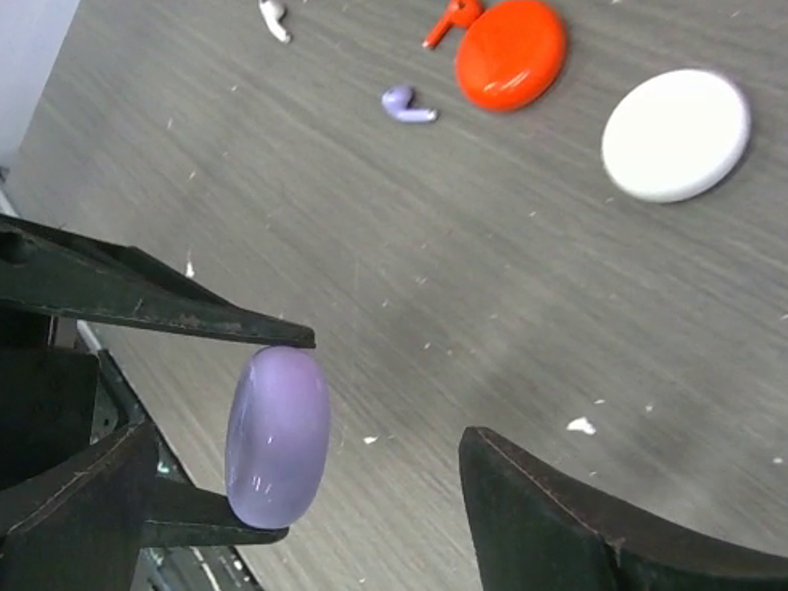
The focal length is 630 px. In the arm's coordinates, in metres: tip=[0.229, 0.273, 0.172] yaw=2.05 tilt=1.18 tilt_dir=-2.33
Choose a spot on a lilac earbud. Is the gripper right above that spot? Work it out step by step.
Lilac earbud: pixel (397, 98)
Spot straight below the gripper: (308, 437)
Offset right in the picture ≈ -0.053 m (measured in the arm's xy plane; from this camera angle, the point appears right of the landing spot)
Offset up in the picture ≈ 0.186 m
Picture right, in the arm's axes = (cos(yaw), sin(yaw)) = (cos(2.05), sin(2.05)) = (-0.461, 0.887)
Picture up, in the arm's axes = (-sin(yaw), cos(yaw)) = (-0.887, -0.461)
Move = offset right · picture right + offset up · picture up = -0.053 · (-0.461, 0.887) + 0.186 · (-0.887, -0.461) = (-0.141, -0.133) m
Goal = tip + move = (0.229, 0.273) + (-0.141, -0.133) = (0.088, 0.140) m
Length of the move = √((-0.141)² + (-0.133)²) = 0.194 m
Lined up (within 0.02 m)? 0.194 ≥ 0.02, so no
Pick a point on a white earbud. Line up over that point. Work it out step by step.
White earbud: pixel (272, 10)
Spot straight below the gripper: (308, 437)
Offset right in the picture ≈ -0.141 m
Offset up in the picture ≈ 0.283 m
Picture right, in the arm's axes = (cos(yaw), sin(yaw)) = (cos(2.05), sin(2.05)) = (-0.461, 0.887)
Picture up, in the arm's axes = (-sin(yaw), cos(yaw)) = (-0.887, -0.461)
Move = offset right · picture right + offset up · picture up = -0.141 · (-0.461, 0.887) + 0.283 · (-0.887, -0.461) = (-0.186, -0.256) m
Goal = tip + move = (0.229, 0.273) + (-0.186, -0.256) = (0.043, 0.017) m
Length of the move = √((-0.186)² + (-0.256)²) = 0.316 m
Lined up before moving (within 0.02 m)? 0.316 ≥ 0.02, so no
